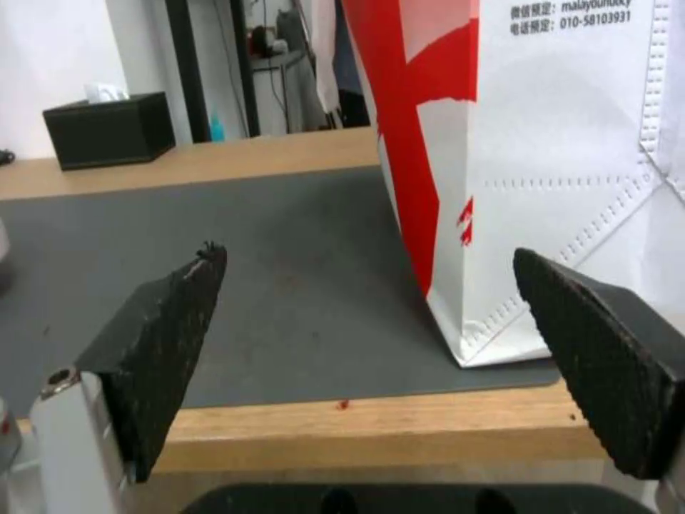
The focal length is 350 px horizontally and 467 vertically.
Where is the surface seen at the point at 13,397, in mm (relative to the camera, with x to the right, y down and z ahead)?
(-244, 81, 254)

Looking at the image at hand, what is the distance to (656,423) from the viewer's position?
0.233 feet

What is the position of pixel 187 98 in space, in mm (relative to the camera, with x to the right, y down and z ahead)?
(-422, -314, 931)

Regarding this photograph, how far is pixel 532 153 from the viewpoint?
0.194 m

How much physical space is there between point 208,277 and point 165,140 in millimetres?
798

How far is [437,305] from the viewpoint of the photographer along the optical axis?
24.8 centimetres

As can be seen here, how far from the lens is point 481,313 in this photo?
0.739ft

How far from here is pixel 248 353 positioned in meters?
0.267

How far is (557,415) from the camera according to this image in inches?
8.22

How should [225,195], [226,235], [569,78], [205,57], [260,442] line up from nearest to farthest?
[569,78], [260,442], [226,235], [225,195], [205,57]

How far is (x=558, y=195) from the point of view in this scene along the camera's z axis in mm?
199

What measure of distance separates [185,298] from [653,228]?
246 mm

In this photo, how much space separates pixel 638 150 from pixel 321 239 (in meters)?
0.280

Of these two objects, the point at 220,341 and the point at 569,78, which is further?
the point at 220,341

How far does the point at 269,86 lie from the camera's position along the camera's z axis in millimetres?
1743

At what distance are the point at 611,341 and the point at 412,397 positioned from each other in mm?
156

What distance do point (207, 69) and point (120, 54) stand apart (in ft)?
1.005

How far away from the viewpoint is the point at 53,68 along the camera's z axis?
30.89 inches

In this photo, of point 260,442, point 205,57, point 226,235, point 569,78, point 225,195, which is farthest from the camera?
point 205,57

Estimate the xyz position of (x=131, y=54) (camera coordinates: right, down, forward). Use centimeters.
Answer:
(-50.4, -35.3, 81.7)

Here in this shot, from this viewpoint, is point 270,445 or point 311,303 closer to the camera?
point 270,445

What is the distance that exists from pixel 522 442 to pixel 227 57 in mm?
1298

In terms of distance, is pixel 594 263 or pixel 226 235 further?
pixel 226 235
